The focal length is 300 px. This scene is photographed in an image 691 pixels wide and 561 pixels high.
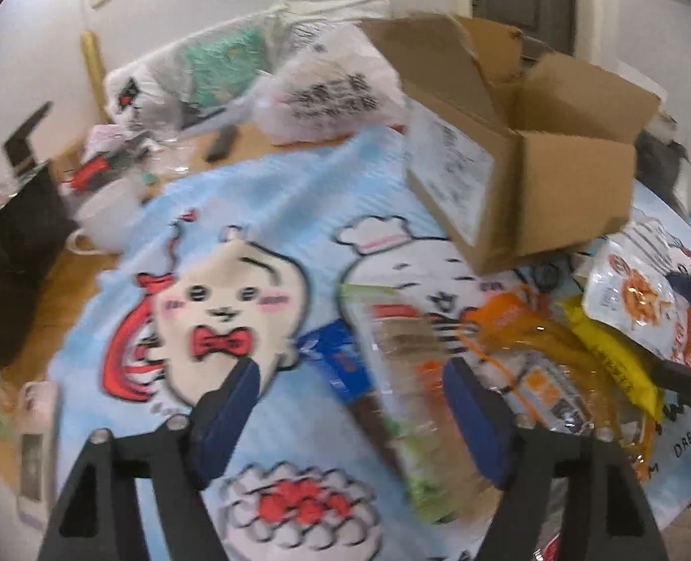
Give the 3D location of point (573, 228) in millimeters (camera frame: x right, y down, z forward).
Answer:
(146, -33, 149)

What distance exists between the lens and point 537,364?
14.9 centimetres

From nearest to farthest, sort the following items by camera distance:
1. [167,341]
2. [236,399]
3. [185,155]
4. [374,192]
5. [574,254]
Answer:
[236,399]
[167,341]
[574,254]
[374,192]
[185,155]

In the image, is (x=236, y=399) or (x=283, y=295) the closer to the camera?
(x=236, y=399)

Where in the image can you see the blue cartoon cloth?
(265, 225)

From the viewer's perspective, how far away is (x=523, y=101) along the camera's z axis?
0.236 meters

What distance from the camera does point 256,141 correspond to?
0.448 metres

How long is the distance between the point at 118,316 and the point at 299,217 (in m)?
0.192

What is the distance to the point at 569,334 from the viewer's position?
5.83 inches

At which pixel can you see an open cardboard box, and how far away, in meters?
(515, 181), 0.145 meters

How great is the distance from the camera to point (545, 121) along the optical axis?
22.0 centimetres

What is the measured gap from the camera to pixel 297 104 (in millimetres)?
343

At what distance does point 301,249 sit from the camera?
0.247 meters

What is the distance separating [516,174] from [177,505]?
0.196 meters

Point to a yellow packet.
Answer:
(617, 362)

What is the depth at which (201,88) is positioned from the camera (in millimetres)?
1190

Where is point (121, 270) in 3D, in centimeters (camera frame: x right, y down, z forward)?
(-22.2, -1.0, 23.7)

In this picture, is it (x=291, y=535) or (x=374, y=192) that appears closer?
(x=291, y=535)

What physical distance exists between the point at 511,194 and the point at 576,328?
0.088 m

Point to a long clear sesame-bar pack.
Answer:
(402, 381)

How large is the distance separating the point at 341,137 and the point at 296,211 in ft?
0.631
